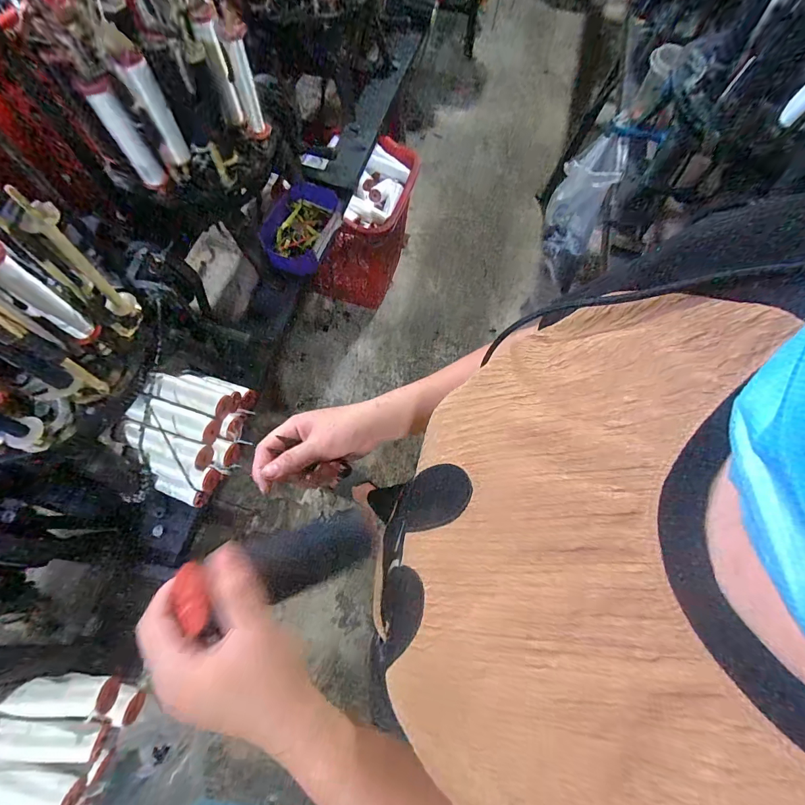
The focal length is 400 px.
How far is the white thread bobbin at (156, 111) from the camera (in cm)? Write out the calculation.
Edge pixels: (122, 54), (190, 159)
True span ≈ 19.1 cm
Span in pixels = √((190 - 122)² + (159 - 54)²) = 125 px
Distance = focal length · true span / span in pixels = 400 · 19.1 / 125 = 61.1 cm
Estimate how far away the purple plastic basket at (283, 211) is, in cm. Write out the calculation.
Edge pixels: (323, 186), (279, 271)
True span ≈ 20.9 cm
Span in pixels = √((323 - 279)² + (271 - 186)²) = 96 px
Distance = focal length · true span / span in pixels = 400 · 20.9 / 96 = 87.1 cm
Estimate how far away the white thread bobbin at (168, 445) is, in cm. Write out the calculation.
Edge pixels: (123, 433), (211, 461)
True span ≈ 14.6 cm
Span in pixels = √((211 - 123)² + (461 - 433)²) = 92 px
Distance = focal length · true span / span in pixels = 400 · 14.6 / 92 = 63.5 cm
